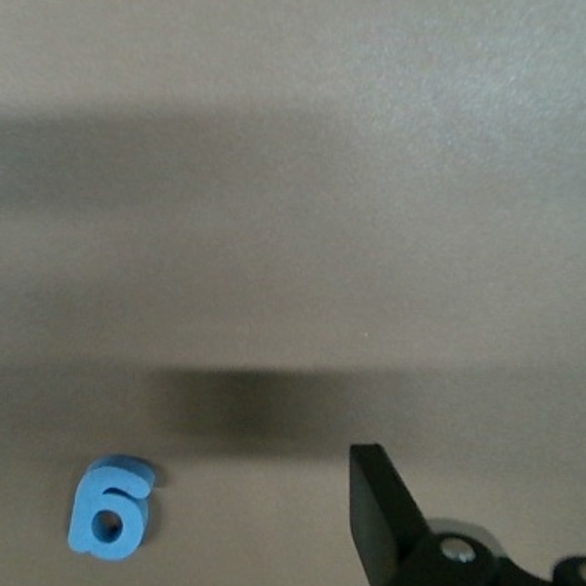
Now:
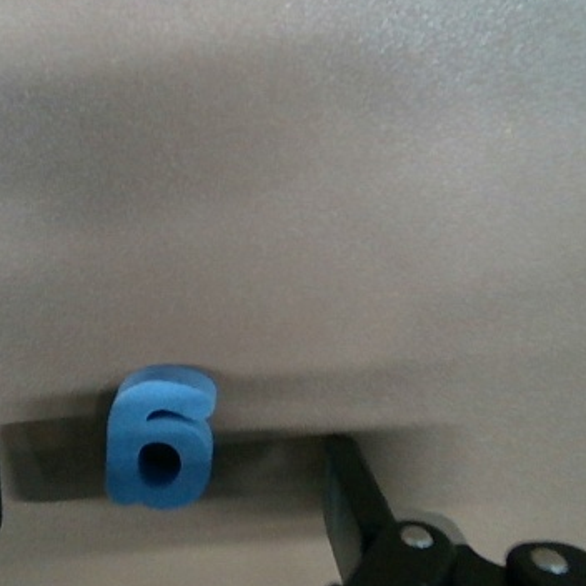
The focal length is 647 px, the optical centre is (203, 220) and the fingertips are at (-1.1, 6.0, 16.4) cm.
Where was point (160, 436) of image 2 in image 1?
[110, 506]
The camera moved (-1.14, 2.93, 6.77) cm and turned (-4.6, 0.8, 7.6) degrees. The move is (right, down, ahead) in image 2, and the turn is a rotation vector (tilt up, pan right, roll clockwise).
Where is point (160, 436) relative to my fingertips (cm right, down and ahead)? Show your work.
Same point in image 1: (110, 506)
Lens distortion: small
Without the rotation = (110, 506) rotated by (4.6, -0.8, -7.6) degrees = (138, 456)
Shift in x = 138 - 160 = -22 px
Pixels from centre = 138 - 203 = -65 px
Depth = (focal length × move right - pixels from centre × move ahead) / shift = (647 × (-1.14) - (-65) × 6.77) / (-22) = (-737.58 - (-440.05)) / (-22) = -297.53 / (-22) = 13.5 cm
Right of the camera = (x - centre x) × depth / focal length = (160 - 203) × 13.5 / 647 = -0.9 cm
Down from the camera = (y - centre y) × depth / focal length = (436 - 220) × 13.5 / 647 = 4.5 cm
Offset = (right, down, depth) - fingertips = (-0.9, 4.5, 13.5) - (-1.1, 6.0, 16.4) = (0.2, -1.5, -2.9) cm
Between the fingers? maybe
